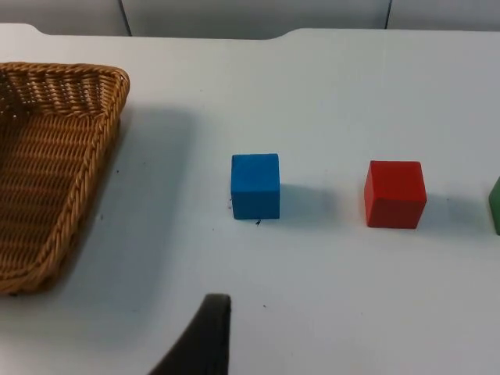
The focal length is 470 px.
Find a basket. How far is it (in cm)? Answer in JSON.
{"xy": [59, 109], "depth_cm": 60.0}
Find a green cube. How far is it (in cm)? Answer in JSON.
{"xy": [494, 198], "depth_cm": 48.9}
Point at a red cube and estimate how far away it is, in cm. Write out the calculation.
Pixel: (394, 187)
Edges: (395, 161), (395, 227)
Size in pixels = 227 - 161 = 66 px
Actual size ≈ 6.7 cm
Distance from the camera = focal length · actual size / size in pixels = 470 · 6.7 / 66 = 47.7 cm
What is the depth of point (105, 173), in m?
0.553
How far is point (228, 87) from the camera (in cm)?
63.3
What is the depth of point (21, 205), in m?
0.518
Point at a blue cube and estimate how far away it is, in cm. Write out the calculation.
Pixel: (255, 171)
Edges: (255, 154), (255, 219)
Size in pixels = 219 - 154 = 65 px
Actual size ≈ 6.8 cm
Distance from the camera = focal length · actual size / size in pixels = 470 · 6.8 / 65 = 49.2 cm
